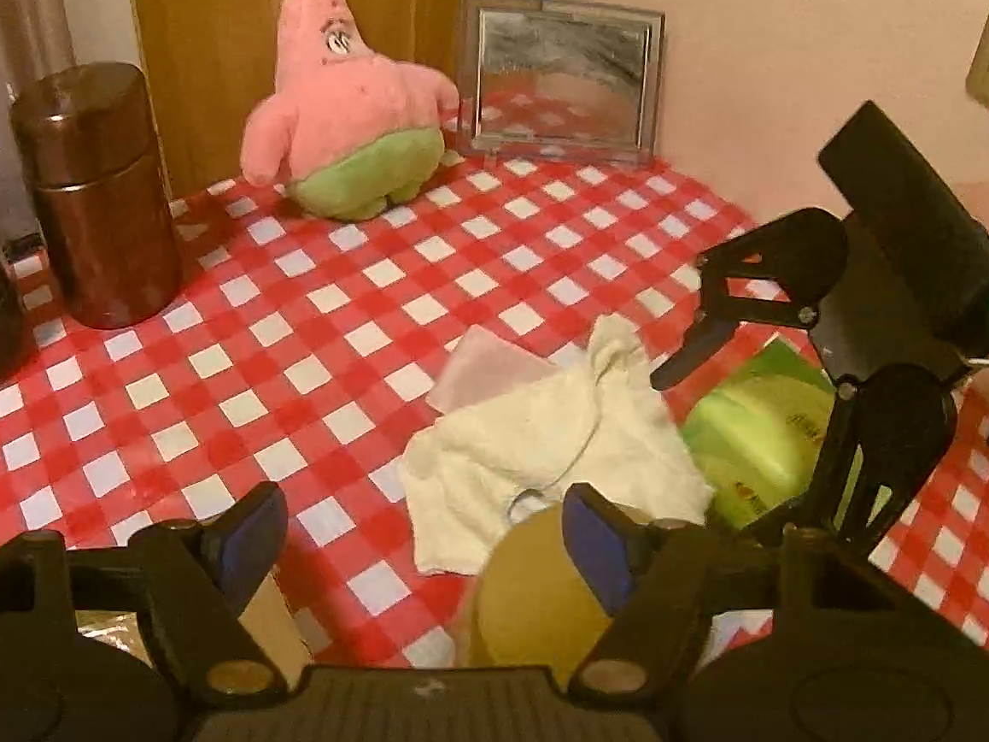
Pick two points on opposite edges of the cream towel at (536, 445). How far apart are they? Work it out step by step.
True span ≈ 17.4 cm
Edge pixels: (401, 476), (668, 415)
Span in the image = sqrt((668 - 401)^2 + (476 - 415)^2) = 274 px
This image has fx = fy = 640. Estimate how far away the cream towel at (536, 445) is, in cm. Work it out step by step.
Distance = focal length * true span / span in the image = 640 * 17.4 / 274 = 40.6 cm
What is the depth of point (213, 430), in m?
0.42
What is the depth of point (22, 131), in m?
0.36
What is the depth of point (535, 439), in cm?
35.9
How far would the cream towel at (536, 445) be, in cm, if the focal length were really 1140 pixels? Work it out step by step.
Distance = focal length * true span / span in the image = 1140 * 17.4 / 274 = 72.4 cm
